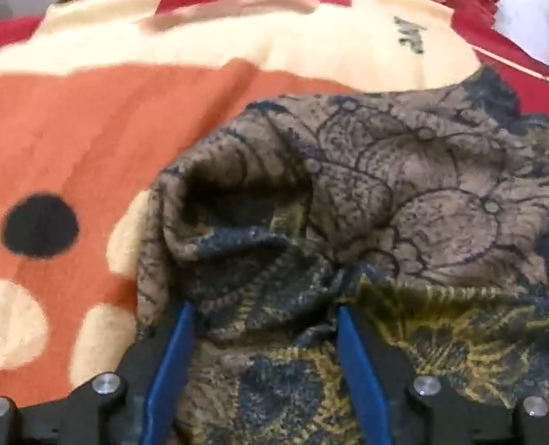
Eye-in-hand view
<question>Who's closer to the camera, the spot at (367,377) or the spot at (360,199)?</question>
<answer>The spot at (367,377).</answer>
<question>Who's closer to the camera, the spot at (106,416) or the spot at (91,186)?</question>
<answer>The spot at (106,416).</answer>
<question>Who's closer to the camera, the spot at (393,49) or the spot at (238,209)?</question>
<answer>The spot at (238,209).</answer>
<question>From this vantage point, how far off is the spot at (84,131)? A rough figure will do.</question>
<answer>145mm.</answer>
